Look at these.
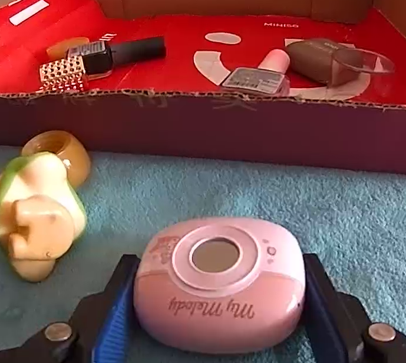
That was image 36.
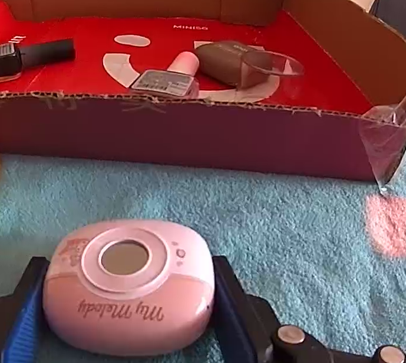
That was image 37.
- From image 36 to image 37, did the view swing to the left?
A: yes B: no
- B: no
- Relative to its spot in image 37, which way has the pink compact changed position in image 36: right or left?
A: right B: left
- A: right
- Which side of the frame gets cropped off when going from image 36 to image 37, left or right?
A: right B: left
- B: left
